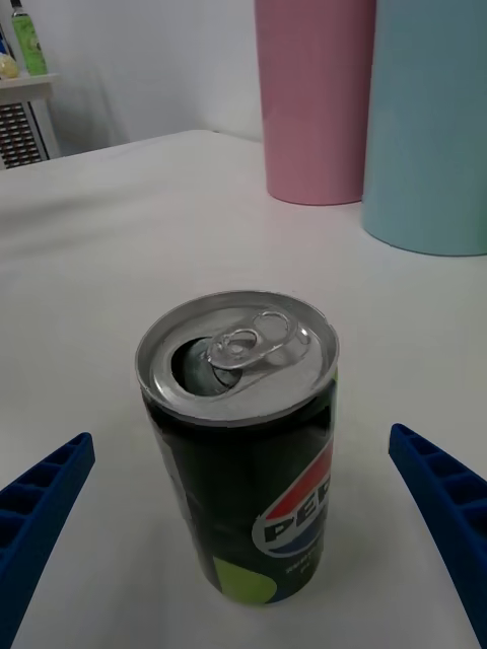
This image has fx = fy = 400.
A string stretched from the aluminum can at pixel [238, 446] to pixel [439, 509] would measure 58 mm.
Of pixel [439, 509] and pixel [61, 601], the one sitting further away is pixel [61, 601].
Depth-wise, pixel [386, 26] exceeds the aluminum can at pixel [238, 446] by 202 mm.
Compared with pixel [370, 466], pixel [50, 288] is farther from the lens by 170 mm.
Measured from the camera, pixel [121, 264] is 383 mm away.
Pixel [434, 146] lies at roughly 298 mm from the camera.
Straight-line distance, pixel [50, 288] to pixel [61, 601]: 269 mm.
